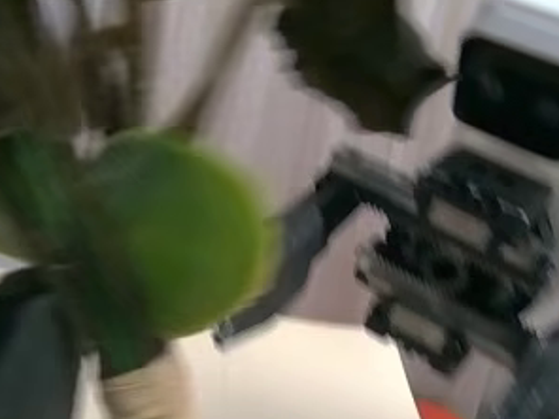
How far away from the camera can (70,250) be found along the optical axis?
0.324 feet

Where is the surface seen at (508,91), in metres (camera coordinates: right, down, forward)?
(0.063, -0.032, 0.206)

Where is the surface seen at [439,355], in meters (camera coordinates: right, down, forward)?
(0.055, 0.051, 0.258)

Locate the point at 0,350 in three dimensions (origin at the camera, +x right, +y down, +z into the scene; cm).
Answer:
(-2.8, 1.4, 7.5)

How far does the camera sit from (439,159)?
233mm

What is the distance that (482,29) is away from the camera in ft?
0.650

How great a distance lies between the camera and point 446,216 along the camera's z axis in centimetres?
23.5

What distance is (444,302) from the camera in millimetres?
249

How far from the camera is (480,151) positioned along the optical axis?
0.225 metres

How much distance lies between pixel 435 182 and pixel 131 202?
14.6 cm

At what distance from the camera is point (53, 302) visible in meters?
0.090

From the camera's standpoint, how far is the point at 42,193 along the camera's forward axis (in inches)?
3.86

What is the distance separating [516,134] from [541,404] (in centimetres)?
8.6

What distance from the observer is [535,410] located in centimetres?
23.3
